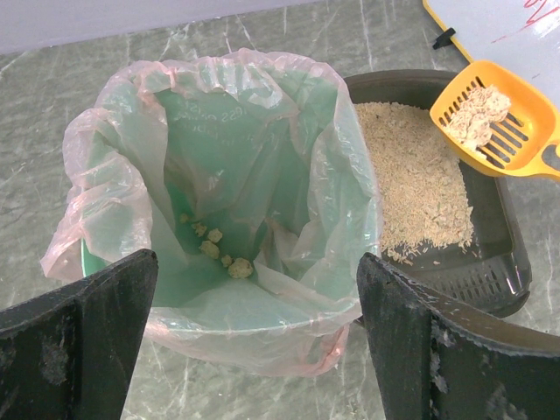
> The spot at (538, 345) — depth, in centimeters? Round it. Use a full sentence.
The spot at (538, 345) lies at roughly 6 centimeters from the camera.
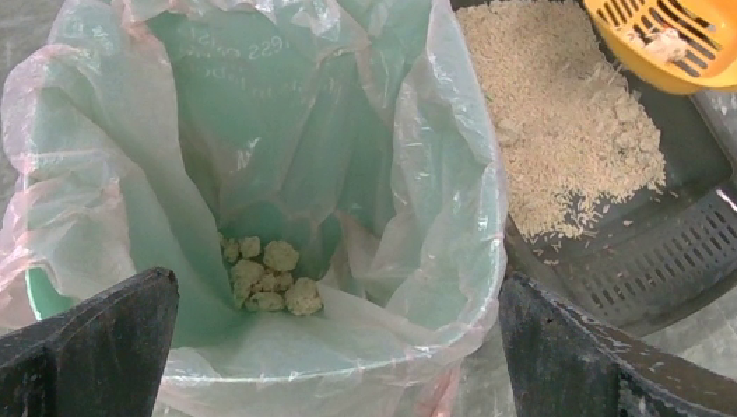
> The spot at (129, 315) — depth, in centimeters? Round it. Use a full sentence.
The spot at (129, 315) lies at roughly 12 centimeters from the camera.
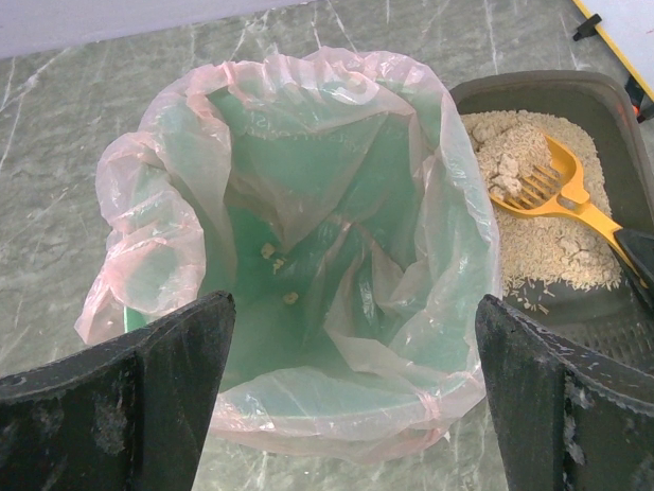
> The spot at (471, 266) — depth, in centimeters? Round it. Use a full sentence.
The spot at (471, 266) lies at roughly 27 centimeters from the camera.
